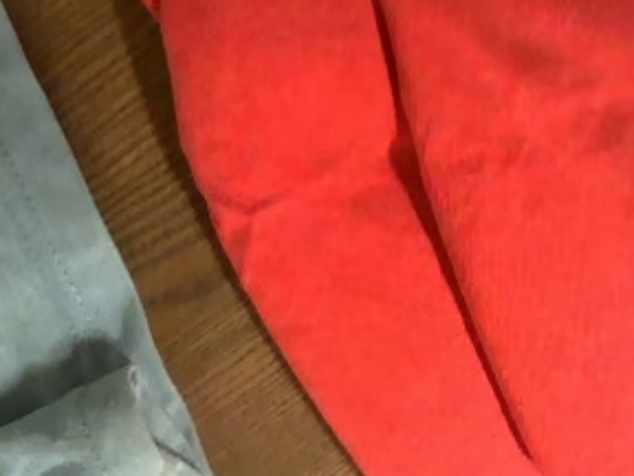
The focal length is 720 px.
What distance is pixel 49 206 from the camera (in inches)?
7.41

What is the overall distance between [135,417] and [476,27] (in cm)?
14.1

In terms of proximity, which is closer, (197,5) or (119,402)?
(197,5)

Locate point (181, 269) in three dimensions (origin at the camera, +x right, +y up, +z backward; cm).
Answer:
(-3.7, -0.9, -19.7)

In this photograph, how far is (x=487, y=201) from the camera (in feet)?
0.64

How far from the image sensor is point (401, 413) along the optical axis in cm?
20.8

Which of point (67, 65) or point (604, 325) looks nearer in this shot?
point (67, 65)

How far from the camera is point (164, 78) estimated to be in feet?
0.61

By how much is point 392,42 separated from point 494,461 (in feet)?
0.41

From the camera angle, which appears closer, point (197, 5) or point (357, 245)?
point (197, 5)

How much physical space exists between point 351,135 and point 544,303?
77 mm

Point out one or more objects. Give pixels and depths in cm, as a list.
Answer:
- coral-red T-shirt [619,113]: 20.1 cm

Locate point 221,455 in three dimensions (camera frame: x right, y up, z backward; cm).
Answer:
(-2.8, -6.3, -20.9)

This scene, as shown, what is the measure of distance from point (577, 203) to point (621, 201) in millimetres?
14

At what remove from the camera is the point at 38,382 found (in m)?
0.20

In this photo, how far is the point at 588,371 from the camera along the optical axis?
215 mm

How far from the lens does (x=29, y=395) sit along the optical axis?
199 millimetres

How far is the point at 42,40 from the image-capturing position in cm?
18.0
